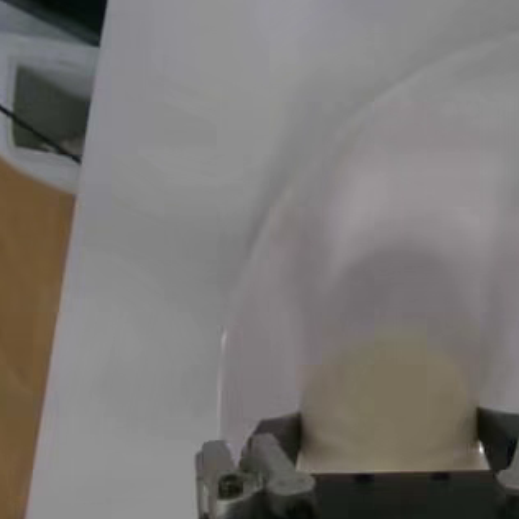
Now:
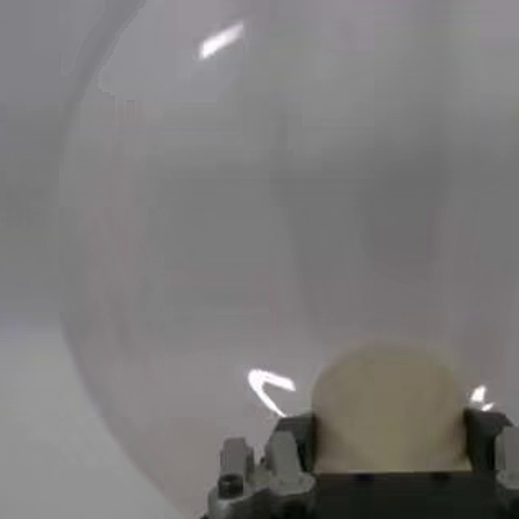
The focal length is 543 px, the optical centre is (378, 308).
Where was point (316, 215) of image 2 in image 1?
[511, 353]
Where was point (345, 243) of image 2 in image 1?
out of view
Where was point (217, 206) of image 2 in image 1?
[402, 323]
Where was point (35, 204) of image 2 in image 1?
[207, 282]
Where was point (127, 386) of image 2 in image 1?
hidden
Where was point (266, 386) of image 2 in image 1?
out of view
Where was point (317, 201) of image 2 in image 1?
[516, 337]
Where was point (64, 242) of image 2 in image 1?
[237, 341]
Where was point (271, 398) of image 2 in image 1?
out of view
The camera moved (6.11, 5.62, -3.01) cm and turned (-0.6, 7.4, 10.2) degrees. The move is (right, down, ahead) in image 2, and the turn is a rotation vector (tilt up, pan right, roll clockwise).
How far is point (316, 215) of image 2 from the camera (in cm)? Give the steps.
Match in image 1: (511, 353)
Lens distortion: small
Corrected for the turn = (511, 353) rotated by (0.6, -7.4, -10.2) degrees = (444, 329)
Disparity in x = 444 − 316 = 128 px
Pixels from centre = 444 − 378 = 66 px
Depth = (focal length × move right − pixels from centre × move ahead) ÷ disparity = (543 × 6.11 − 66 × (-3.01)) ÷ 128 = (3317.73 − (-198.66)) ÷ 128 = 3516.39 ÷ 128 = 27.5 cm
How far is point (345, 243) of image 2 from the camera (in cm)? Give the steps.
Match in image 1: out of view, so can't triangulate
Estimated depth ≈ 27.5 cm
